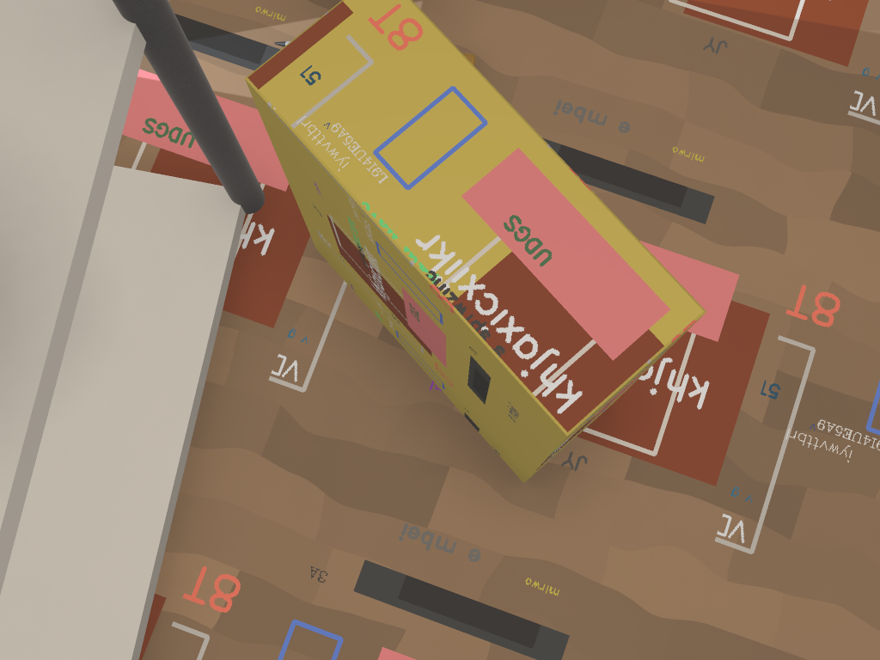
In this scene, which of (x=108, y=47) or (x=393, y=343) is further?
(x=393, y=343)

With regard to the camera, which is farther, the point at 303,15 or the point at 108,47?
the point at 303,15

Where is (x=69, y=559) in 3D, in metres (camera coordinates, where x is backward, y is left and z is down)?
(-0.554, 0.175, 0.108)

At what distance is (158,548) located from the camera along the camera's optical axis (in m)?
0.555

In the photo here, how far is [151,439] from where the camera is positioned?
22.22 inches

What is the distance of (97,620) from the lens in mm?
548

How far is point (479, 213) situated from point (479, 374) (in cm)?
7.4

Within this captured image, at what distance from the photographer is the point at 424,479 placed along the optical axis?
0.574 m

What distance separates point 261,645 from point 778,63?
0.395m

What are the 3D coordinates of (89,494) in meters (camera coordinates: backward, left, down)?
(-0.560, 0.167, 0.078)

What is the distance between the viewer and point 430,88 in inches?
15.15

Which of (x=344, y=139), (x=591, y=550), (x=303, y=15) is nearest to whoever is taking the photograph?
(x=344, y=139)

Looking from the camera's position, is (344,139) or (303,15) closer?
(344,139)

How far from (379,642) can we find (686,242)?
0.819ft

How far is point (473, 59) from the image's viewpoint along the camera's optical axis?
0.606m

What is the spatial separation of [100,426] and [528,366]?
0.914ft

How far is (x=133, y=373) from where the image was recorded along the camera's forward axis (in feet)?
1.873

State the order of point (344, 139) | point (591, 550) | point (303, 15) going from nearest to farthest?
point (344, 139) < point (591, 550) < point (303, 15)

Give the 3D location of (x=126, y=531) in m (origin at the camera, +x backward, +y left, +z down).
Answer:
(-0.556, 0.148, 0.095)

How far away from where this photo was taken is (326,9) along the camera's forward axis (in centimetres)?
62.3

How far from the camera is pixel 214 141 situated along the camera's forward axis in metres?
0.500

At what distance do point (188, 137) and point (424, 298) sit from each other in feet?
0.835

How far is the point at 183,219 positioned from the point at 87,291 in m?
0.059
